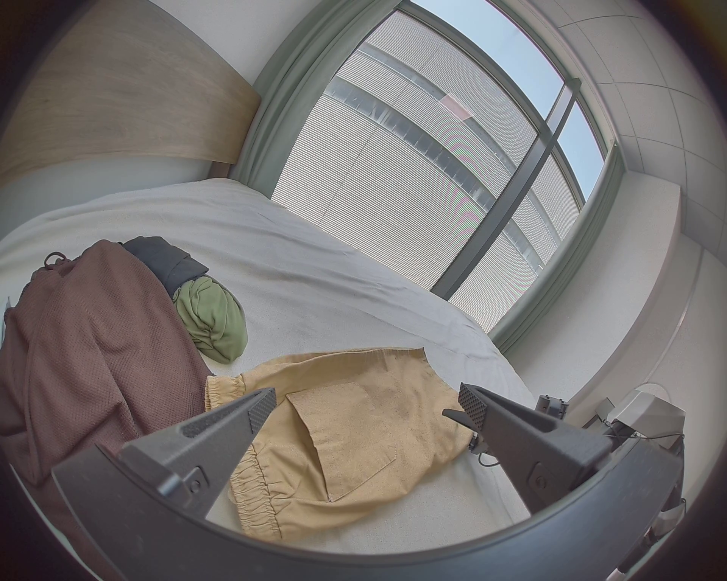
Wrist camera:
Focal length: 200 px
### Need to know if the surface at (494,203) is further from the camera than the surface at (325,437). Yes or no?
Yes.

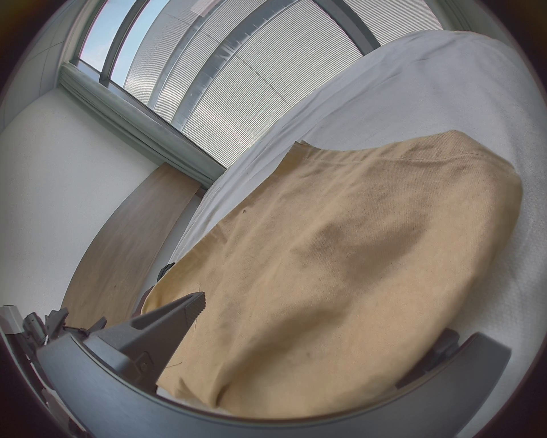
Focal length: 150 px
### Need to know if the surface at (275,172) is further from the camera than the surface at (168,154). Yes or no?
No.

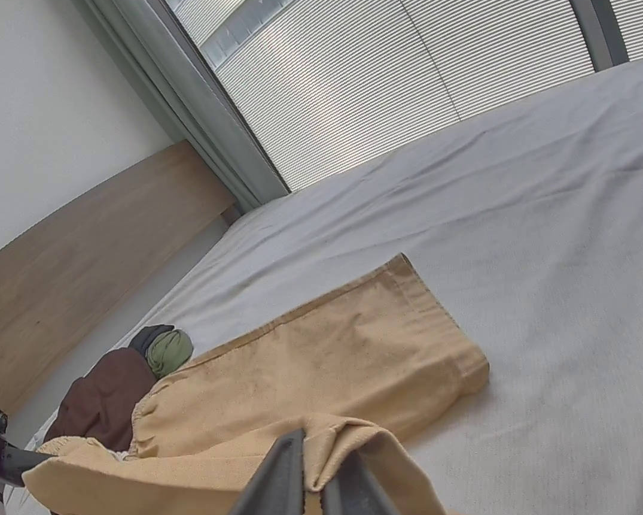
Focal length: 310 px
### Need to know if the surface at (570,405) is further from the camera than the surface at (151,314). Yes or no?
No.

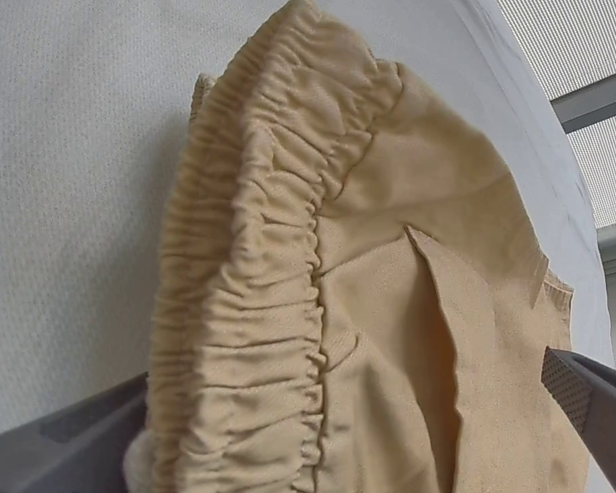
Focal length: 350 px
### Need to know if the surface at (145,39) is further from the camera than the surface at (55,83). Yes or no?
Yes.

